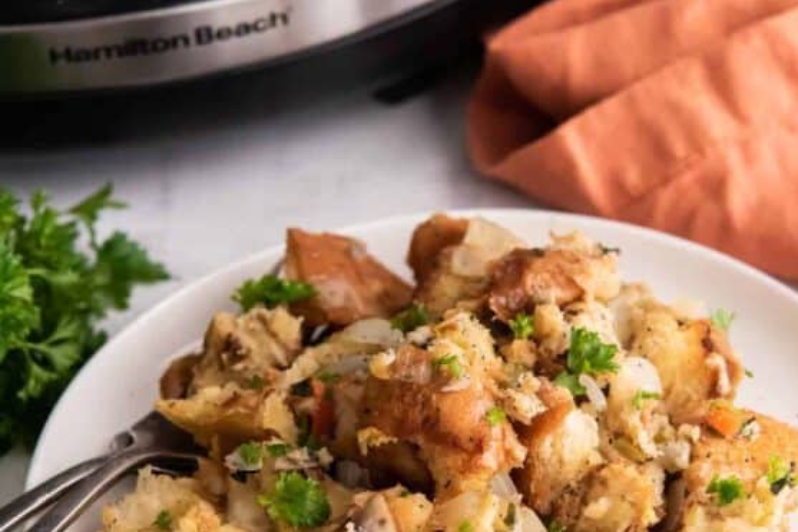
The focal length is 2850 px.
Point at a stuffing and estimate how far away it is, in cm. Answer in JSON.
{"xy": [467, 502], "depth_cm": 70.8}
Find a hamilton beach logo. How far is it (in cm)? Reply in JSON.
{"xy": [169, 43], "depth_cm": 88.7}
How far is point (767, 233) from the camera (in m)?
0.88
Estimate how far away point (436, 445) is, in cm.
71.6
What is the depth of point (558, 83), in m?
0.93
